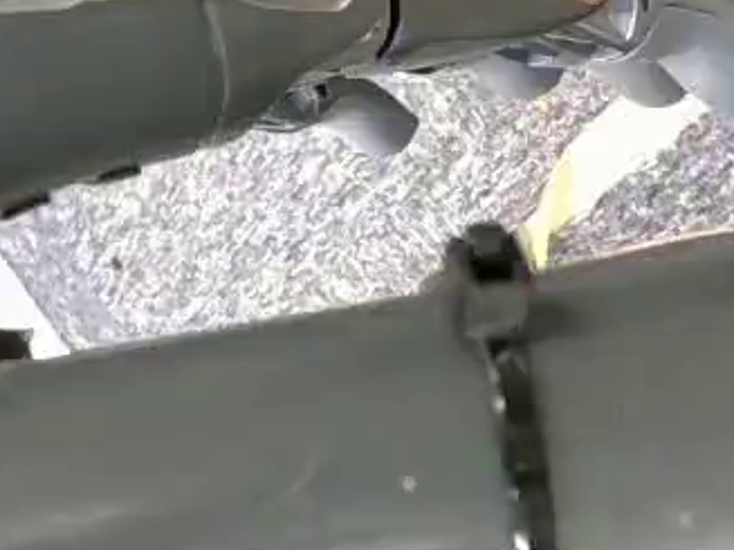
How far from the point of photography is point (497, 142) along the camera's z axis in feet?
2.42

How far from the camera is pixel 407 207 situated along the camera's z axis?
812mm

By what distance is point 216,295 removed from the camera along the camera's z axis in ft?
3.27

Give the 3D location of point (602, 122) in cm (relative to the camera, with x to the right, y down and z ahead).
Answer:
(16.9, -10.9, 67.9)

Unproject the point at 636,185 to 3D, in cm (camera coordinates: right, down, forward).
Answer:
(19.5, -6.5, 67.8)

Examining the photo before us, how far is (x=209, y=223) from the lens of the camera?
965 mm

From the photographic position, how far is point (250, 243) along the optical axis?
3.088 feet

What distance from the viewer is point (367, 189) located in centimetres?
83.3

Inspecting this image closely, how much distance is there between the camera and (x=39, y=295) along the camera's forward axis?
3.866ft

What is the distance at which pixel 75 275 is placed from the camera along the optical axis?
1.13 metres

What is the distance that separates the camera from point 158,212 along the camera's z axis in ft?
3.30
